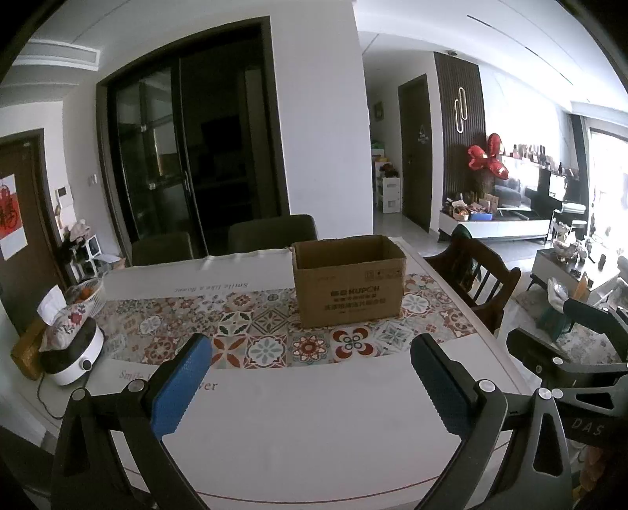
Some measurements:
### From the table at (314, 432), how far is the patterned runner at (236, 334) (centimeters)?
30.4 centimeters

### the depth at the cardboard box at (349, 290) (centimeters)?
48.8 centimeters

### I need the actual distance from the cardboard box at (349, 290) to the wooden chair at (495, 266), not the on-screen one. Give it in centimeters.
51.8 centimeters

### distance from camera to the patterned runner at (236, 334) (centimeters)?
53.5 centimeters

### What is the true 3D distance from the spot at (290, 138) to the spot at (265, 381) (centimeters)?
146.7 centimeters

### Depth check: is the wooden chair at (495, 266) in front of the table at (314, 432) from the camera's point of view?
no

### Which is nearer to us in this shot, the spot at (404, 167) or the spot at (131, 301)?
the spot at (131, 301)

### Work out how far the spot at (456, 91) is from the spot at (404, 167). Give it in centimeters.
160.9 centimeters

